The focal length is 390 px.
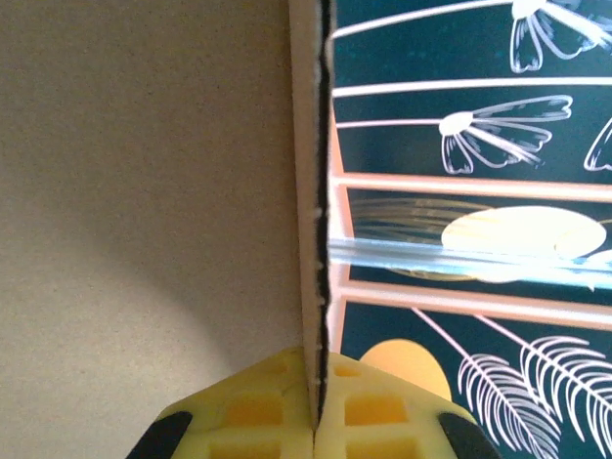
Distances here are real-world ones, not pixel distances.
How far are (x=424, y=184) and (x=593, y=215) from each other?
253 mm

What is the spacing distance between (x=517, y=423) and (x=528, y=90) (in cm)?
56.3

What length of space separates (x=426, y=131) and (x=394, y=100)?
0.064m

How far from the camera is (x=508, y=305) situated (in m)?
0.727

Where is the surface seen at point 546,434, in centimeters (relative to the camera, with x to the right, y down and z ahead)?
(40.0, 34.1, 64.0)

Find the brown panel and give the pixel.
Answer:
(139,188)

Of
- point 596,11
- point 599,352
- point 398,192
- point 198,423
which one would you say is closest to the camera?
point 198,423

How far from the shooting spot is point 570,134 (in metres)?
0.414

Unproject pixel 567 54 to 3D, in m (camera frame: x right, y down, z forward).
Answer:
(0.222, -0.149, 0.327)

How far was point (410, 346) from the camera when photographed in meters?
0.729

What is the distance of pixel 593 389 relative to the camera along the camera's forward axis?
0.652 m

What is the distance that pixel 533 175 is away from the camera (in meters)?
0.493

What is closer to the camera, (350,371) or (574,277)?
(350,371)

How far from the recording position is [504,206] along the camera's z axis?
57.7 cm

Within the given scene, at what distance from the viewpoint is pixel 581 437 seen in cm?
63.1

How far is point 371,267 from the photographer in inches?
31.51

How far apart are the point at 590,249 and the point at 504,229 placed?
16.1 centimetres

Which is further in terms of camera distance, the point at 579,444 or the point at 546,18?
the point at 579,444
